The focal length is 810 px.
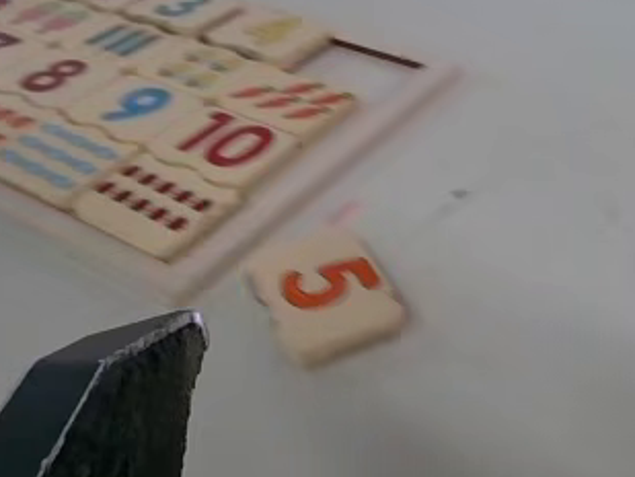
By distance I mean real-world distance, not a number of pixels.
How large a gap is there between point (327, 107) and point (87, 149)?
0.223ft

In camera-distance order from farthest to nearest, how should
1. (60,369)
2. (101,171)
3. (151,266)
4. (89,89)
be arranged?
(89,89) → (101,171) → (151,266) → (60,369)

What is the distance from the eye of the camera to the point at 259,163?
21.9 cm

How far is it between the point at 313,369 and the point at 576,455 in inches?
2.18

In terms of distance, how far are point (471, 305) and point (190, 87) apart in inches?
4.85

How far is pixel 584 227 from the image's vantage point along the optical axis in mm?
193

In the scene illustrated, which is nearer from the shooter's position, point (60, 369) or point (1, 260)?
point (60, 369)

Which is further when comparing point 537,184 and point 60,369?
point 537,184

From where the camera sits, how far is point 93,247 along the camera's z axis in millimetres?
203

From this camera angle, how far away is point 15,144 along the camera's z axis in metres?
0.237

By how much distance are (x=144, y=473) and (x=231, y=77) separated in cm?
19.0

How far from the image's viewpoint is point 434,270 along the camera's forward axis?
186mm

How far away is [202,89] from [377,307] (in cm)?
11.0

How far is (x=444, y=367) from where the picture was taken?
163 mm

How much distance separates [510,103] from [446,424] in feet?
0.400

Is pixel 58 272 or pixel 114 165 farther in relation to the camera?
pixel 114 165

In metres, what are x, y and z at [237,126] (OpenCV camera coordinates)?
(-0.022, -0.031, 0.234)

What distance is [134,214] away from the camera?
0.207 metres

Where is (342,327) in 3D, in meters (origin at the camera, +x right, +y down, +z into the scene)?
(0.005, 0.019, 0.170)

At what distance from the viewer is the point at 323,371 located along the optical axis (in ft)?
0.543

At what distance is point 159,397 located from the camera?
88 mm

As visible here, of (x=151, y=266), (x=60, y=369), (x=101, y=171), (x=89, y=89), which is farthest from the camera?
(x=89, y=89)

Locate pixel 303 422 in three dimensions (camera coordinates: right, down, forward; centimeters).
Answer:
(-0.3, 3.6, 15.6)
